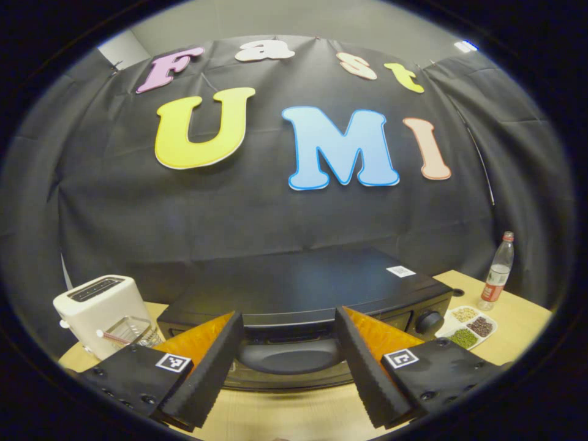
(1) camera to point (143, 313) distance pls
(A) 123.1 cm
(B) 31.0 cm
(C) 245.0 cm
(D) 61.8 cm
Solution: (B)
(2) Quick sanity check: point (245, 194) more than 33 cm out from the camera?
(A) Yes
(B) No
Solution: (A)
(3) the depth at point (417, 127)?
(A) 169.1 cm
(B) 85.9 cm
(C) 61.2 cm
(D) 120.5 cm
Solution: (C)
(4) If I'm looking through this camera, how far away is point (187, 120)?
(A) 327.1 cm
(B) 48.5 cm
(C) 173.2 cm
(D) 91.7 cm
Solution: (B)
